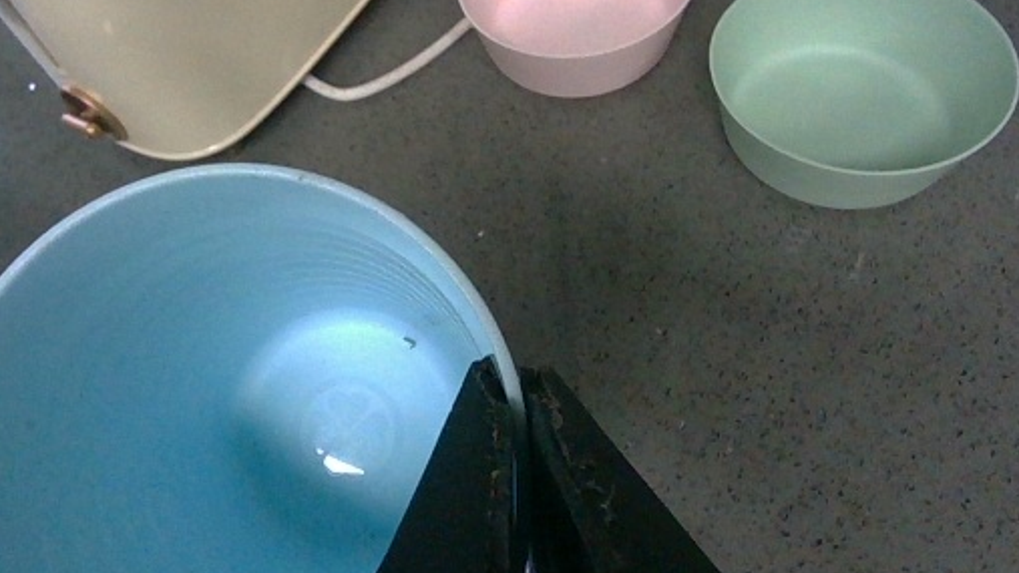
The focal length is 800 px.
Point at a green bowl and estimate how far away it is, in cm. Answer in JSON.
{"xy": [859, 81], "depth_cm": 37.0}
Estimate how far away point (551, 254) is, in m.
0.36
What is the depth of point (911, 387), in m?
0.30
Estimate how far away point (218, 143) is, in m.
0.40
